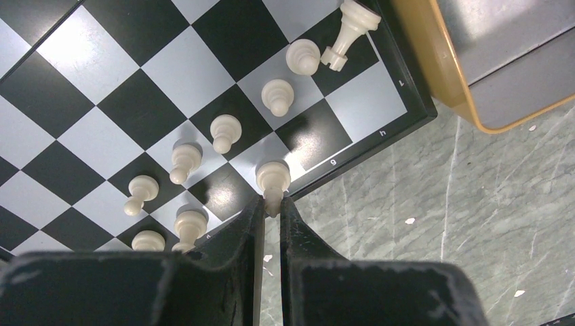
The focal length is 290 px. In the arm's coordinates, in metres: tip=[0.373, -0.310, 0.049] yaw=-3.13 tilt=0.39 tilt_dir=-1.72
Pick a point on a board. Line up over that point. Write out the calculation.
Board: at (121, 81)
Spot straight below the gripper: (274, 183)
Error right in the picture ~ -0.072 m
Error up in the picture ~ 0.055 m
Picture right, in the arm's axes = (cos(yaw), sin(yaw)) = (cos(-3.13), sin(-3.13)) = (-1.000, -0.012)
Picture up, in the arm's axes = (-sin(yaw), cos(yaw)) = (0.012, -1.000)
Move = error right * picture right + error up * picture up = -0.072 * (-1.000, -0.012) + 0.055 * (0.012, -1.000) = (0.073, -0.054) m
Target = tip + move = (0.373, -0.310) + (0.073, -0.054) = (0.446, -0.364) m
Distance to move = sqrt(0.073**2 + (-0.054)**2) = 0.091 m
Lined up already (within 0.02 m)? 0.091 >= 0.02, so no
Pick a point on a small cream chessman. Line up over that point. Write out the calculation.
Small cream chessman: at (142, 187)
Spot straight below the gripper: (274, 183)
Error right in the picture ~ -0.073 m
Error up in the picture ~ -0.002 m
Picture right, in the arm's axes = (cos(yaw), sin(yaw)) = (cos(-3.13), sin(-3.13)) = (-1.000, -0.012)
Picture up, in the arm's axes = (-sin(yaw), cos(yaw)) = (0.012, -1.000)
Move = error right * picture right + error up * picture up = -0.073 * (-1.000, -0.012) + (-0.002) * (0.012, -1.000) = (0.073, 0.003) m
Target = tip + move = (0.373, -0.310) + (0.073, 0.003) = (0.446, -0.307) m
Distance to move = sqrt(0.073**2 + 0.003**2) = 0.073 m
Lined up already (within 0.02 m)? 0.073 >= 0.02, so no
